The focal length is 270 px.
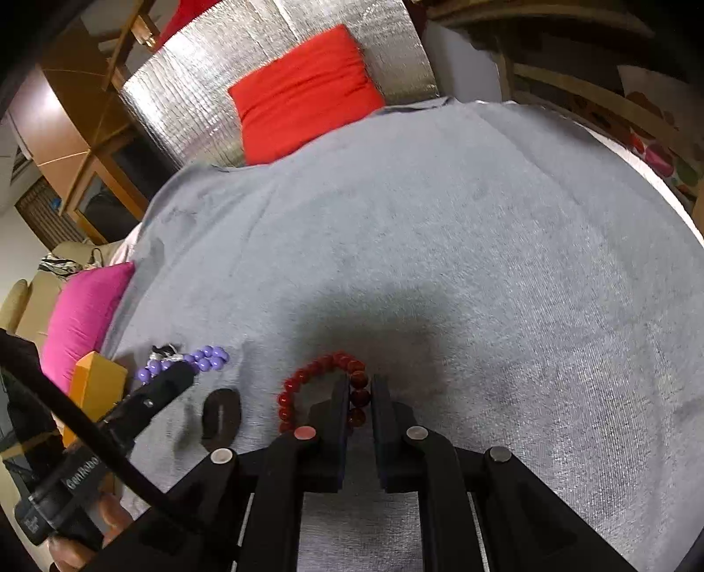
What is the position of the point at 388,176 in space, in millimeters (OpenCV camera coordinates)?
(33, -140, 261)

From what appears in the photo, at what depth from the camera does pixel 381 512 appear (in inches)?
3.98

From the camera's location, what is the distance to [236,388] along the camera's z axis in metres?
0.177

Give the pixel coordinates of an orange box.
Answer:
(94, 387)

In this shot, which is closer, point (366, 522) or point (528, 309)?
point (366, 522)

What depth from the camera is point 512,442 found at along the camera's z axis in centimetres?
9.8

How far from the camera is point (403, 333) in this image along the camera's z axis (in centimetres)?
15.4

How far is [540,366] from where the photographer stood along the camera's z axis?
4.38 inches

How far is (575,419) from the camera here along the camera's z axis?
8.9 cm

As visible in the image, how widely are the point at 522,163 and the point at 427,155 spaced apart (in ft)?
0.357

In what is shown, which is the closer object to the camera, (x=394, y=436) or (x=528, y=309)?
(x=394, y=436)

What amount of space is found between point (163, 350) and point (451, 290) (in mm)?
287

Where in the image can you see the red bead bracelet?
(308, 383)

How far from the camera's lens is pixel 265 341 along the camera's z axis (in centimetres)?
19.2

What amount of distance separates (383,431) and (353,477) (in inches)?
2.35

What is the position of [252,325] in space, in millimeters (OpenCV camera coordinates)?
(-84, 14, 208)

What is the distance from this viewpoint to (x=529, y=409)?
103mm

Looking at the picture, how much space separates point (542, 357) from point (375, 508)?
0.367 ft
